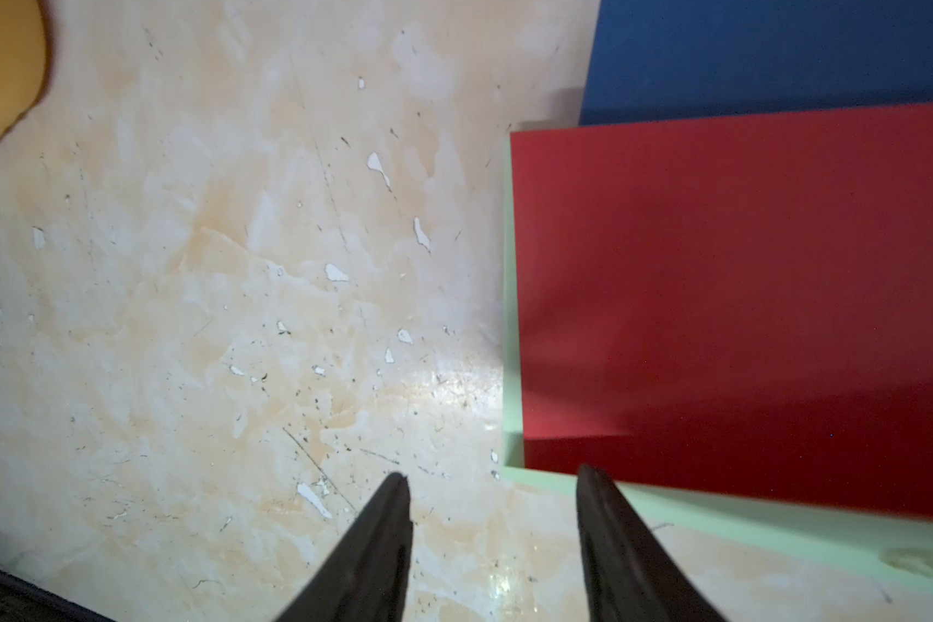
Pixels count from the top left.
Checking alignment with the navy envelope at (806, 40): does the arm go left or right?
Right

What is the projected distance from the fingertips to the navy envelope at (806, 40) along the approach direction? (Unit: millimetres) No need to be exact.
About 31 millimetres

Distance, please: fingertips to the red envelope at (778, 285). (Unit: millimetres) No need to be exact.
About 83 millimetres

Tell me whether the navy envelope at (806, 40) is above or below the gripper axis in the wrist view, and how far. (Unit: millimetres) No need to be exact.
Up: 96 millimetres

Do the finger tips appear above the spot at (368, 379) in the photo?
No

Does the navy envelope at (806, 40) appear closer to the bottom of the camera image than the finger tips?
No

